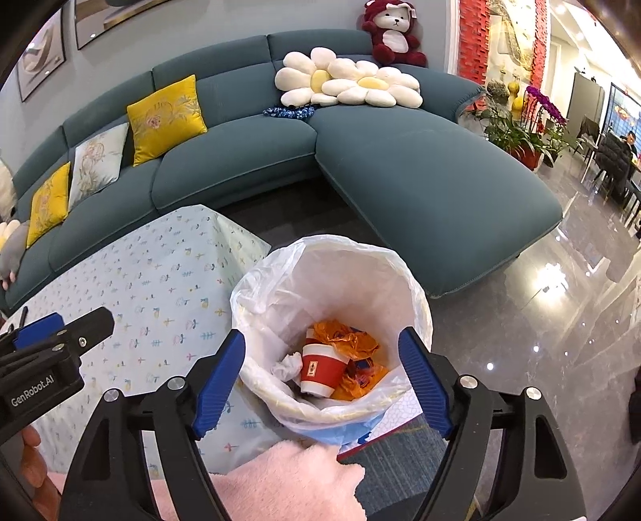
Input: Suppose the robot's fingers can barely span the red paper cup. Would they span the white plastic bag located at (323,277)?
Output: No
Input: If the left arm grips the white plastic bag located at (323,277) across its width and the right arm grips the red paper cup the same way, which arm's gripper is open narrower, right arm or left arm?
Output: Right arm
